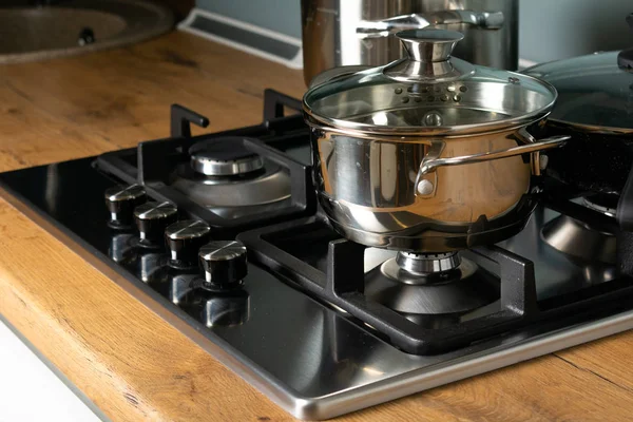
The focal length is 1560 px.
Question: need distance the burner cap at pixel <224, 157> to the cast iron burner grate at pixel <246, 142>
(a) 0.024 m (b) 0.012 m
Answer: a

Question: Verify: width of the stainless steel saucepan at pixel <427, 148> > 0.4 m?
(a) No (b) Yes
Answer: a

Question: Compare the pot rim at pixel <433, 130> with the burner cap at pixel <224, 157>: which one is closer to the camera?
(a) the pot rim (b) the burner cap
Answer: a

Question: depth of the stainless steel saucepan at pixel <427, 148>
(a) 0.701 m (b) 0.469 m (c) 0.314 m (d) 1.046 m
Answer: d

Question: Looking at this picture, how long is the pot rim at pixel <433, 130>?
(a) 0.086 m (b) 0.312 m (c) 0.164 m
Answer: c

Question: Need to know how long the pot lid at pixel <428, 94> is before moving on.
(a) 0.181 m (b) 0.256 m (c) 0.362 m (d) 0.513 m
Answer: a

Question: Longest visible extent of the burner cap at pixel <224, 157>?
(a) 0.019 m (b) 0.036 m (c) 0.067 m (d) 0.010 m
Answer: c

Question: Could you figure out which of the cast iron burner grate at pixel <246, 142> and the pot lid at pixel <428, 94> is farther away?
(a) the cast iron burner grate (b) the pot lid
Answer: a

